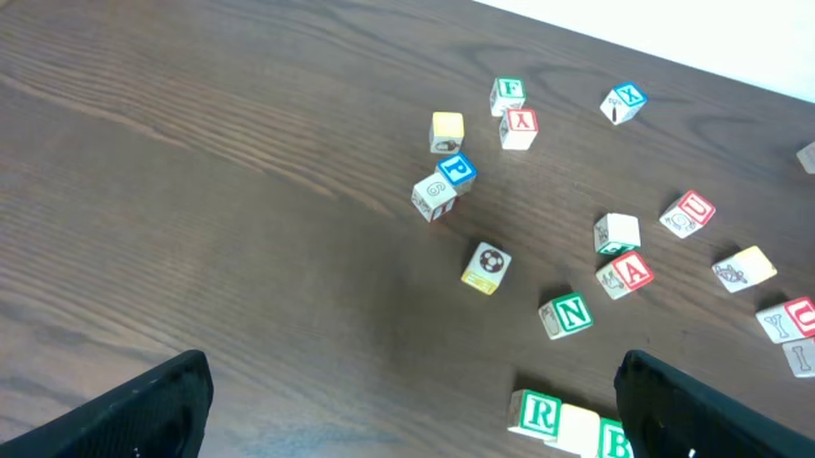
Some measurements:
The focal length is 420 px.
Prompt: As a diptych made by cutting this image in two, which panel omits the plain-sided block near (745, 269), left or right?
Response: left

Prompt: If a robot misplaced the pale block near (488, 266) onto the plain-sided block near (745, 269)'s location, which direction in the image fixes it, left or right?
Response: left

